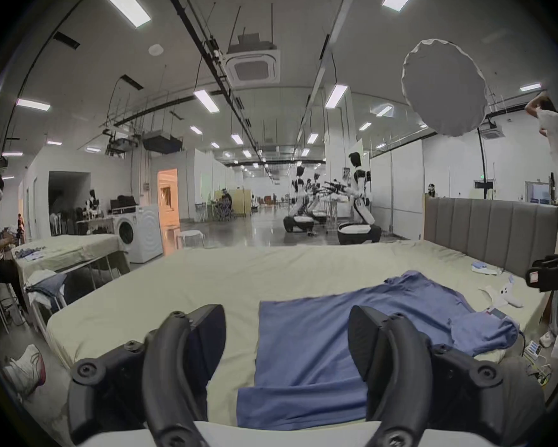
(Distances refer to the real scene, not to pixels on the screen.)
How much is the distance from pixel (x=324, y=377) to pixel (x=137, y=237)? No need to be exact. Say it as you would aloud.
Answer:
two hundred eighty-four centimetres
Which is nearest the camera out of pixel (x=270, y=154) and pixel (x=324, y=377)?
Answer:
pixel (x=324, y=377)
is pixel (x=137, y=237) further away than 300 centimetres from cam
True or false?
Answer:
false
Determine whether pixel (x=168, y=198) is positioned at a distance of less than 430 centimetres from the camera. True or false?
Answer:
false
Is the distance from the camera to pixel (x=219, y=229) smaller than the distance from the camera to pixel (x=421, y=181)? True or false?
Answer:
false
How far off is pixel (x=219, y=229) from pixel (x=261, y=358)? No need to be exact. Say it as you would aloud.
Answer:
five hundred forty-four centimetres
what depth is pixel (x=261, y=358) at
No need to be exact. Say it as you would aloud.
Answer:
thirty centimetres
